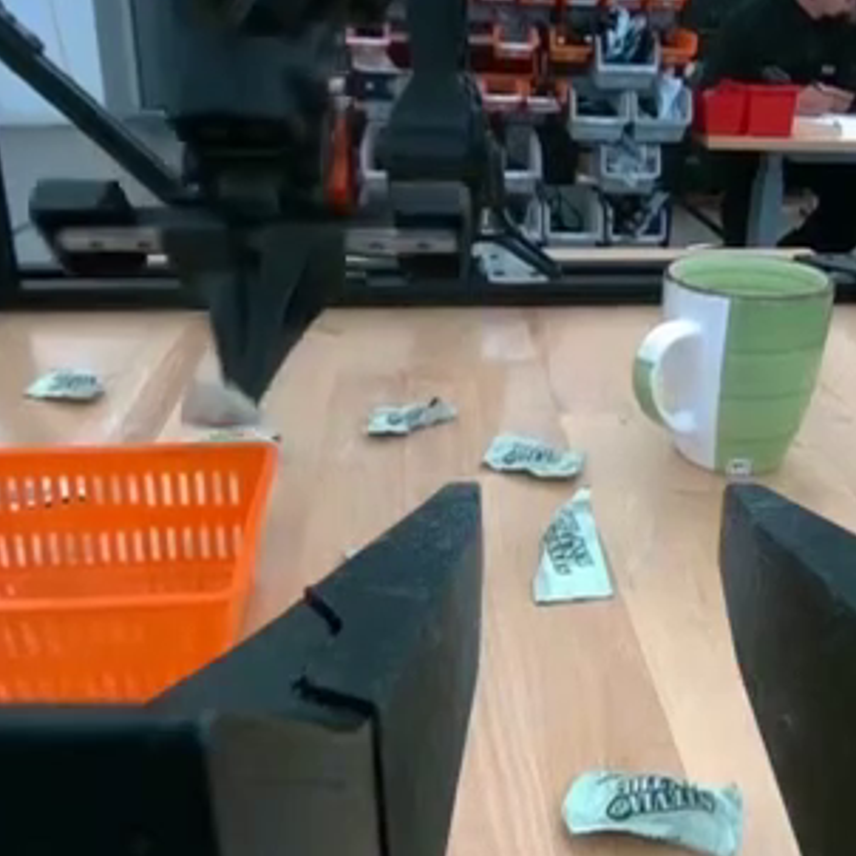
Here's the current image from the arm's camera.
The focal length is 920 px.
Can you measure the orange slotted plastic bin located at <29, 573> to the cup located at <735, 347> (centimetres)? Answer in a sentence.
Between the orange slotted plastic bin located at <29, 573> and the cup located at <735, 347>, the distance is 33.7cm.

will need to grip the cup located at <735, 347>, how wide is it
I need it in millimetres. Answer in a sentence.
The width across the cup located at <735, 347> works out to 88mm.

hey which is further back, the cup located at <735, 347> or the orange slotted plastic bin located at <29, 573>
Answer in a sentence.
Of the cup located at <735, 347> and the orange slotted plastic bin located at <29, 573>, the one farther from the camera is the cup.

